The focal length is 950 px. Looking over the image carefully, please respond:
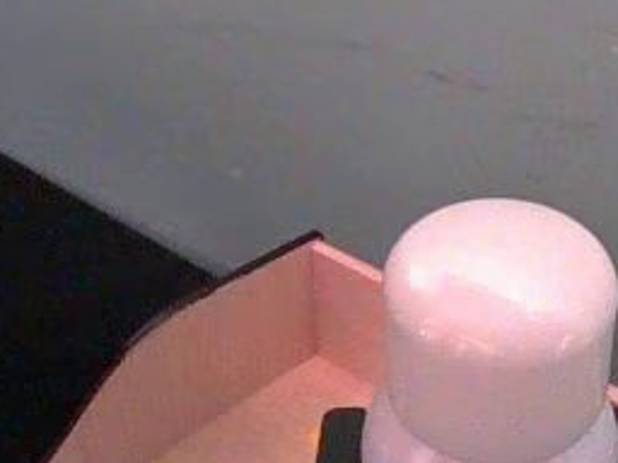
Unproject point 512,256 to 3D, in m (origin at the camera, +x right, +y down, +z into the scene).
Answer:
(0.029, 0.004, 0.131)

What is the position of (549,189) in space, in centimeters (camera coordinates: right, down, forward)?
(10.3, -1.8, 39.7)

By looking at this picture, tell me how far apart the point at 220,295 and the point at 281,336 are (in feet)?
0.139

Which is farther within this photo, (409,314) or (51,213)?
(51,213)

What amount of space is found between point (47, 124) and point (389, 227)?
34.0cm

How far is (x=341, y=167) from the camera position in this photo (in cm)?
49.4

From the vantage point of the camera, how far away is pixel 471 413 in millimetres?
131

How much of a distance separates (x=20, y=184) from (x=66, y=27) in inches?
5.80

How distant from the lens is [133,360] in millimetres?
339

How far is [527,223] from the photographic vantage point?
0.137m

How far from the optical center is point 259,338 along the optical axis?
0.379m

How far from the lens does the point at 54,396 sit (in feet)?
1.744

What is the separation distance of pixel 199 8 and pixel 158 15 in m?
0.040

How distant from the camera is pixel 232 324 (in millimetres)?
367

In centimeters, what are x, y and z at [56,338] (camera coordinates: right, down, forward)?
(-14.2, 6.0, 57.5)

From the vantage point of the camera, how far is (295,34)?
0.477 meters

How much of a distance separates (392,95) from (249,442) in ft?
0.566

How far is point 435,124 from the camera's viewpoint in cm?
43.1
